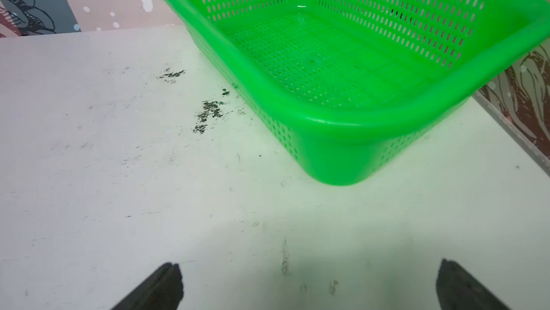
In this wrist-cam shot, is the green basket at (351,37) on the left or the right side of the fingers?
Right.
What's the z-distance of the green basket at (351,37) from the camera in millimeters?
~374 mm.
